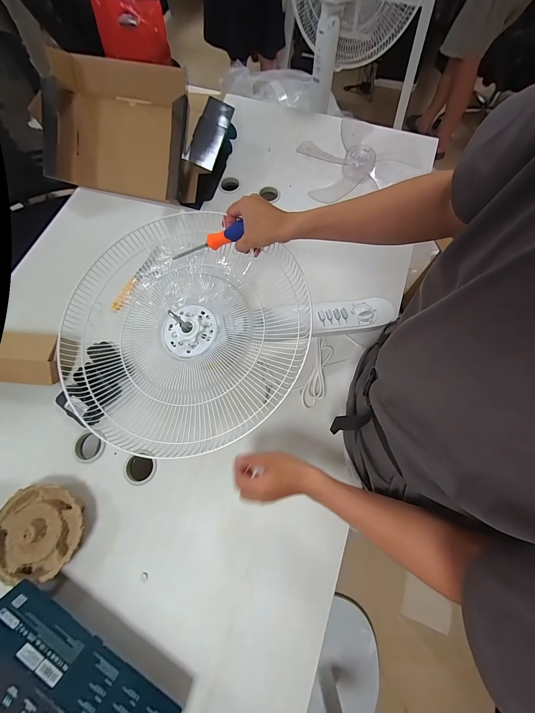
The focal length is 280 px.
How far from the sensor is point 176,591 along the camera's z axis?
0.507 meters

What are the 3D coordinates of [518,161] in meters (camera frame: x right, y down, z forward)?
(0.214, -0.166, 0.238)

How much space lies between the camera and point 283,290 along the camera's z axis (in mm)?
648

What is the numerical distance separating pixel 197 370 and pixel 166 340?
8.9cm

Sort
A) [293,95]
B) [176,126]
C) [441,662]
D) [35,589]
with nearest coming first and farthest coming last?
1. [35,589]
2. [176,126]
3. [441,662]
4. [293,95]

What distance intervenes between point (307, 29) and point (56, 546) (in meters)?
1.557

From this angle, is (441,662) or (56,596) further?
(441,662)

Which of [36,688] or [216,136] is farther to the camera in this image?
[216,136]

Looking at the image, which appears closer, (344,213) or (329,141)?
(344,213)

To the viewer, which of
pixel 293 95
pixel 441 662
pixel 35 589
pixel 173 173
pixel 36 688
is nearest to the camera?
pixel 36 688

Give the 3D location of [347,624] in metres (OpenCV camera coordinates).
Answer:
(0.308, 1.033, 1.081)

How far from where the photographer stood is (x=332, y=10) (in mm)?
791

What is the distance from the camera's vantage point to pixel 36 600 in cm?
46.2

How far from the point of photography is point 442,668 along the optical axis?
108.5 cm

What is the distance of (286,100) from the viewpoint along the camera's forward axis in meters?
1.338

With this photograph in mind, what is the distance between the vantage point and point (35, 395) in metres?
0.635

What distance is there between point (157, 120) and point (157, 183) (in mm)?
157

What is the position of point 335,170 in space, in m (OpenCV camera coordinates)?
(0.200, -0.545, 0.824)

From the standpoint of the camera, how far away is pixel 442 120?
166.0cm

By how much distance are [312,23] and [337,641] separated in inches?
82.96

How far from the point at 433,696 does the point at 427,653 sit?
0.113 meters

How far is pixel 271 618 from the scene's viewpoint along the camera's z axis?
1.581ft

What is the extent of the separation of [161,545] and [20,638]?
213 mm
